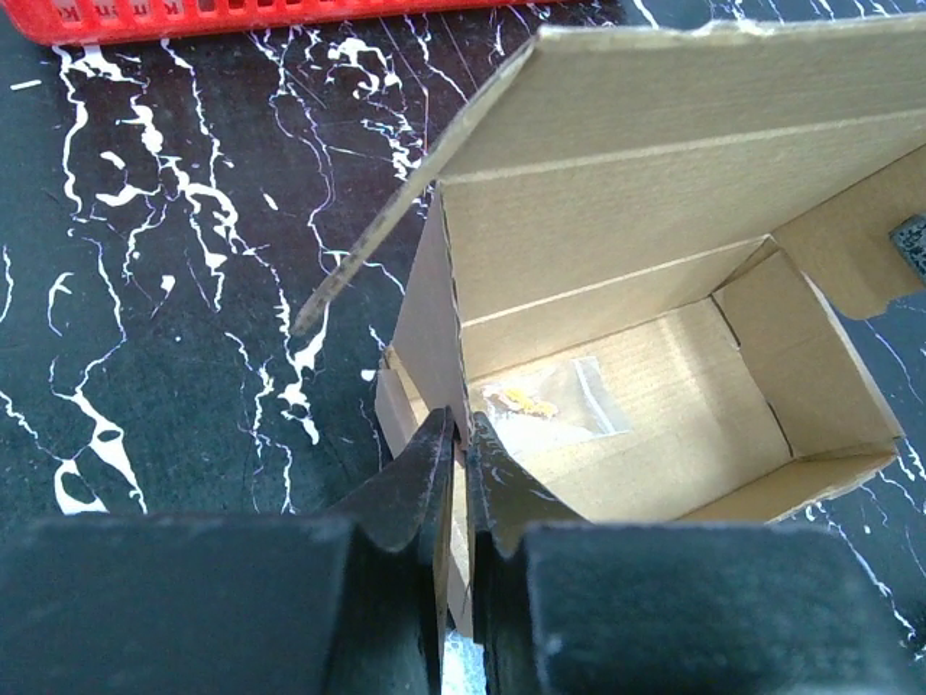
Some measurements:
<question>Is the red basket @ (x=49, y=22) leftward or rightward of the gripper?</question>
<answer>left</answer>
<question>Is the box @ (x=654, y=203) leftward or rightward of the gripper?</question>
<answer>right</answer>
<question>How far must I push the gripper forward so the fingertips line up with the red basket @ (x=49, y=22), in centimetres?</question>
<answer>18.3 cm</answer>
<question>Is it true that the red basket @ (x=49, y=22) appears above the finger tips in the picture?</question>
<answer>yes</answer>
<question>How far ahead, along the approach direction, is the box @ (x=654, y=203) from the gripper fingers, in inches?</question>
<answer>1.7 in</answer>
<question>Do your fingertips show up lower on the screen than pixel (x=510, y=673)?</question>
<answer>no</answer>
